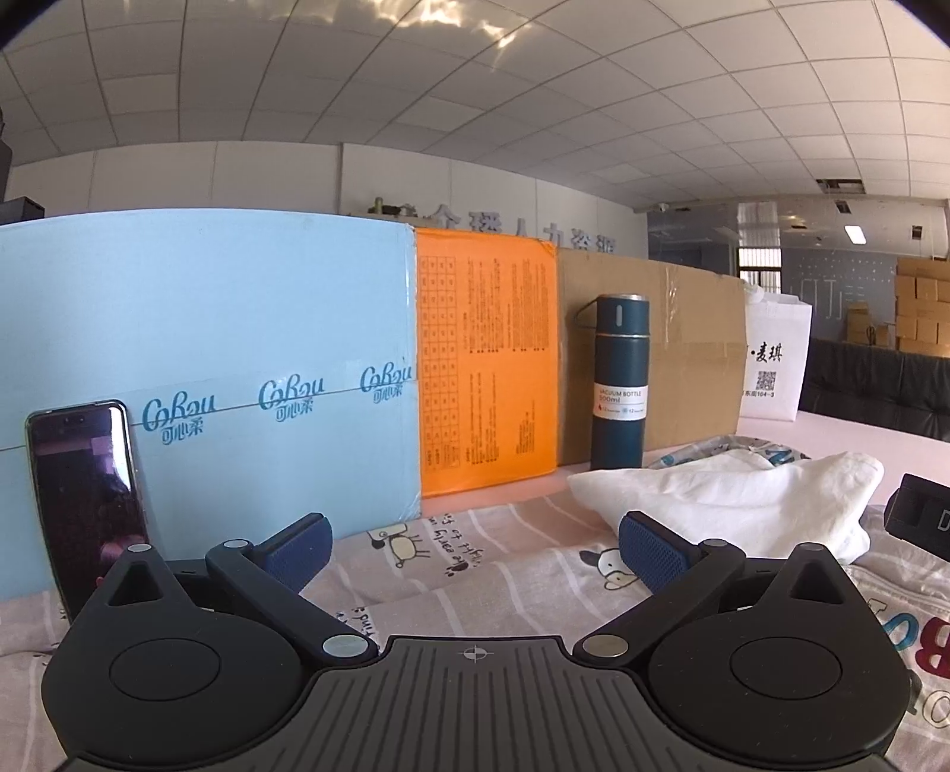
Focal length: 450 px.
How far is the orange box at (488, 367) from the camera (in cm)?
50.2
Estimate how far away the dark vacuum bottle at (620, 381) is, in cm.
52.5
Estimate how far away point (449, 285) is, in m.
0.445
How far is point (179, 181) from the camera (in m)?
2.751
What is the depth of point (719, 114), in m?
2.482
